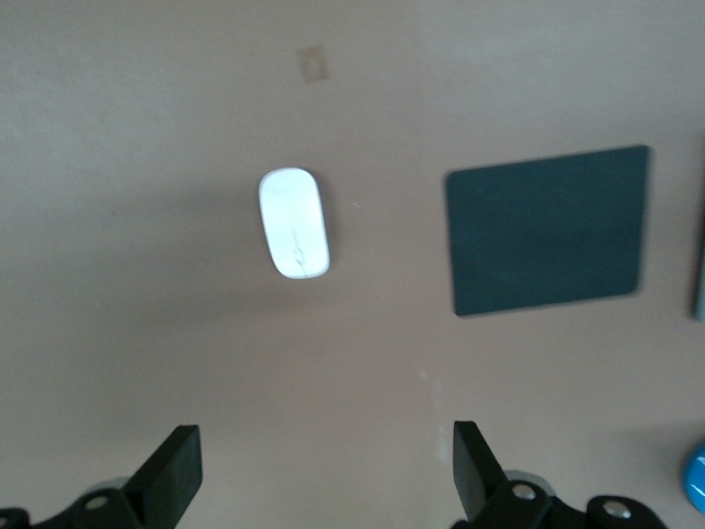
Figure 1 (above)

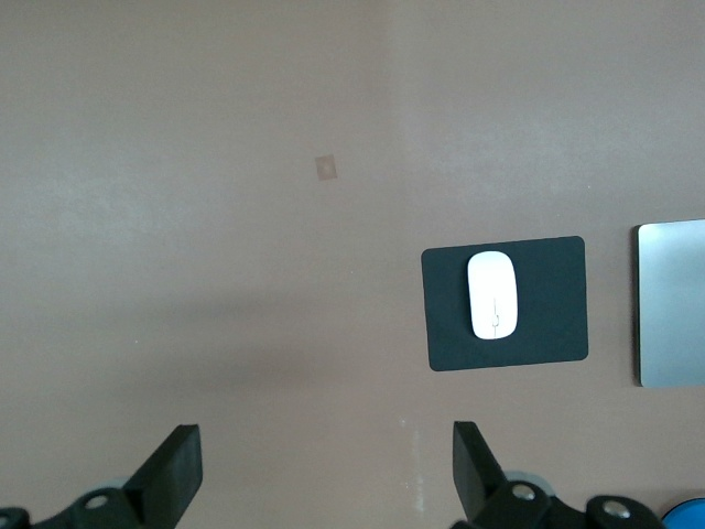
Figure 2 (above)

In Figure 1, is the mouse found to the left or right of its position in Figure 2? left
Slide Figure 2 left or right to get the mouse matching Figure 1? left
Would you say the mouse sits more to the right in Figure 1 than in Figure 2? no
